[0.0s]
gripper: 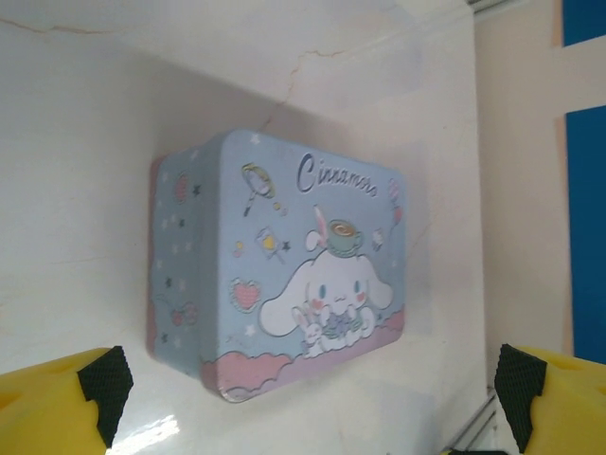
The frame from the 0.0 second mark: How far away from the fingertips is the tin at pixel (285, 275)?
10.2 centimetres
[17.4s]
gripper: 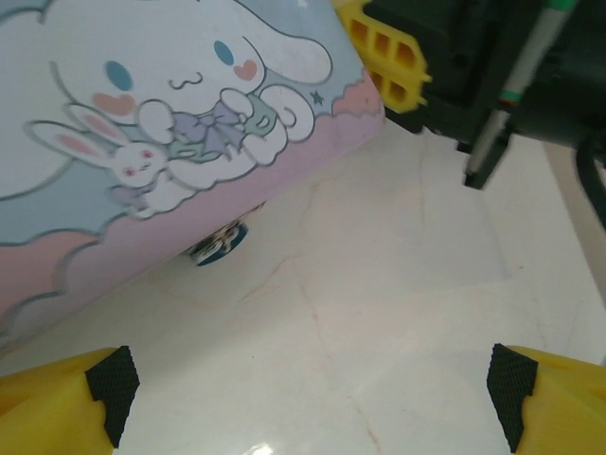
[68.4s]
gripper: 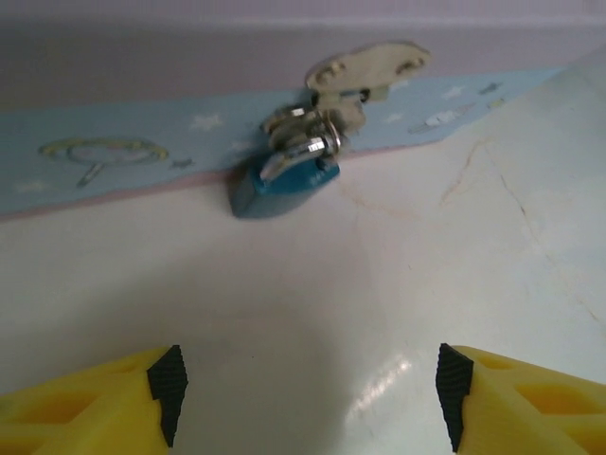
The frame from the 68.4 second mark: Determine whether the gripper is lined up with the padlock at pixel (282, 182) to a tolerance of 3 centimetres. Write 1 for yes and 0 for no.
0
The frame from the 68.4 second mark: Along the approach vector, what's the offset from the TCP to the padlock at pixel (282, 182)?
2.0 centimetres
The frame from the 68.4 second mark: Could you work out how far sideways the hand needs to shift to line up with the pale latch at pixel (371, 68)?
right by 1.0 centimetres
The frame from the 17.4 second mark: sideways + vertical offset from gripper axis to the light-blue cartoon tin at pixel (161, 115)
left by 3.8 centimetres; up by 5.7 centimetres
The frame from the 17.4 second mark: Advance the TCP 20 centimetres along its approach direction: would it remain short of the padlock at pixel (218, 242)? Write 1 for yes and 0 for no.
0
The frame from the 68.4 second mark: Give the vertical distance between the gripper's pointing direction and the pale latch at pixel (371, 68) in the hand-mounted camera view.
up by 6.9 centimetres
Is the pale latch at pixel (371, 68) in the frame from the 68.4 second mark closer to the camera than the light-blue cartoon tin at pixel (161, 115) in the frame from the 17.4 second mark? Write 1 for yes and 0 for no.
1
